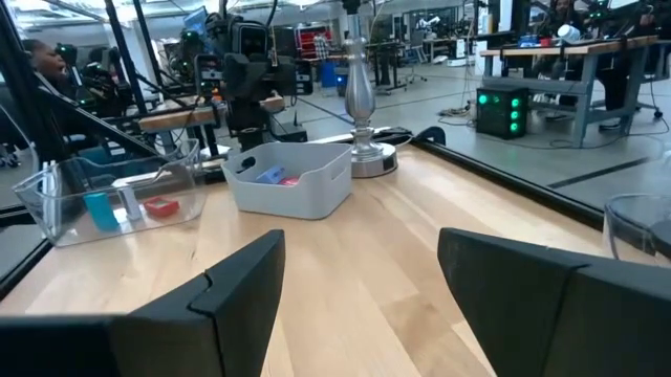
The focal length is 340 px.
Before I do anything, I need to know how wide the grey bin is. -> 20.7 cm
How much distance separates the camera from the grey bin? -> 50.6 cm
